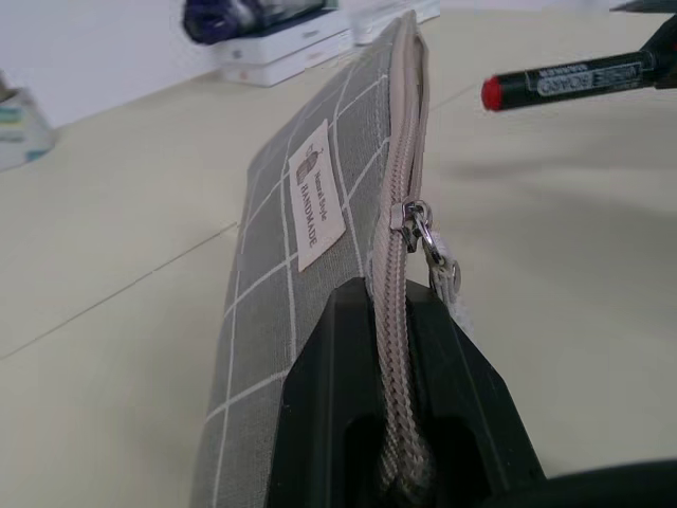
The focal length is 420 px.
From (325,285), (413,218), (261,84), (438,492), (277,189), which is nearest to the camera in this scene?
(438,492)

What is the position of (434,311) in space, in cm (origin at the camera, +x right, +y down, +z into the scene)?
(1.6, 1.0, 7.2)

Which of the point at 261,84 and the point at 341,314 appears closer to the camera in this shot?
the point at 341,314

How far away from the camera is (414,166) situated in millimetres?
102

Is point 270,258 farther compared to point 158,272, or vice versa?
point 158,272

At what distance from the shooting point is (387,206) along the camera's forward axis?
0.292ft

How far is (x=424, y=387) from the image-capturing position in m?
0.061

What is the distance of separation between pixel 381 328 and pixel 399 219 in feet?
0.080

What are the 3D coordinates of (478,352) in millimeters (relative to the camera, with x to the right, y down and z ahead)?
(22, 16, 66)

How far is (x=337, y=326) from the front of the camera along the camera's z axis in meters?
0.070

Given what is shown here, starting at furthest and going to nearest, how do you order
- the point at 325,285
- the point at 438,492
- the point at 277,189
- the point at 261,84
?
the point at 261,84 > the point at 277,189 > the point at 325,285 > the point at 438,492

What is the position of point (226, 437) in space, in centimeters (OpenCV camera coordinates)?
(-3.4, 5.4, 12.4)

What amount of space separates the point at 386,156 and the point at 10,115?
499 mm

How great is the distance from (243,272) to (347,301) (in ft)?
0.338

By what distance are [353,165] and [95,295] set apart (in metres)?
0.200

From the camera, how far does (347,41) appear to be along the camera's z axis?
0.598 m

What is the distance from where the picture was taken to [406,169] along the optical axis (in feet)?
0.325

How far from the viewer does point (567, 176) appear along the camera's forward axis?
0.268m

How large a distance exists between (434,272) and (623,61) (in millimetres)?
212

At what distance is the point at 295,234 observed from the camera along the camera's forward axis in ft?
0.476

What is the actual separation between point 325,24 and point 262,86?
0.128 meters

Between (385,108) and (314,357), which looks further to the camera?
(385,108)

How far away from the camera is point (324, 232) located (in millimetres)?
130
